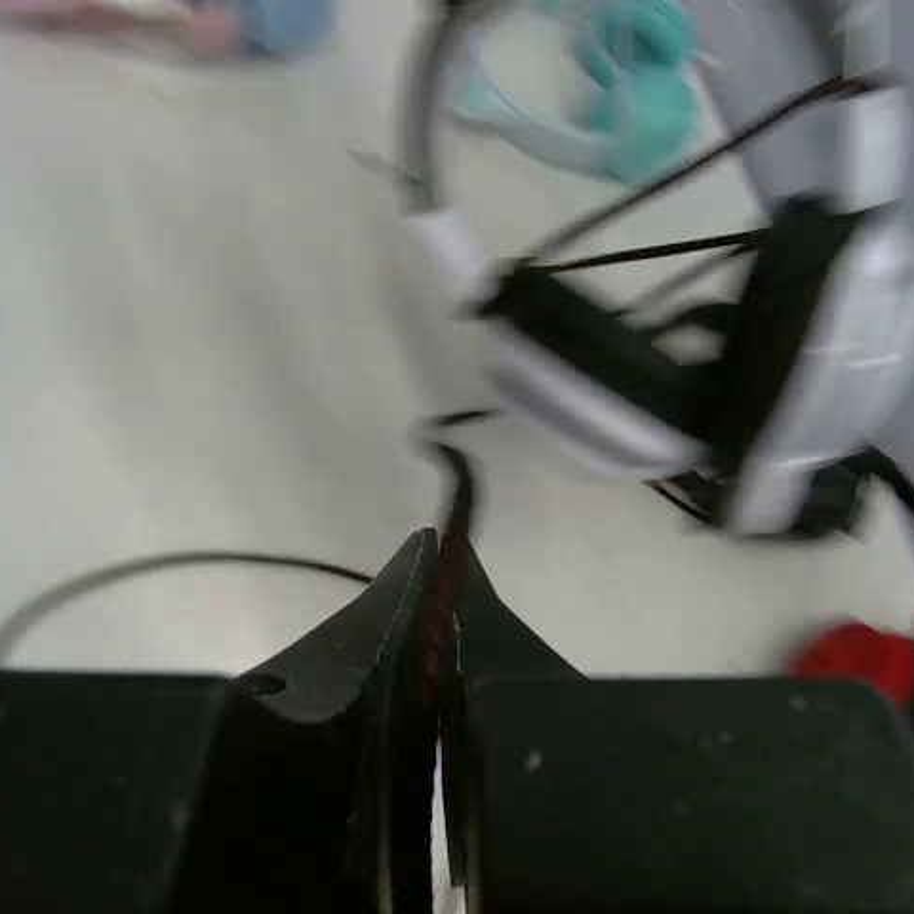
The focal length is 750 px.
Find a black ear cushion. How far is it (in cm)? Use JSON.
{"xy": [551, 313], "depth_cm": 23.4}
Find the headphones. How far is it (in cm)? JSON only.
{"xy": [635, 128], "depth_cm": 56.5}
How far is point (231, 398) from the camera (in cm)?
42.3
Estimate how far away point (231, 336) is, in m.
0.43
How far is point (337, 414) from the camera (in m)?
0.45
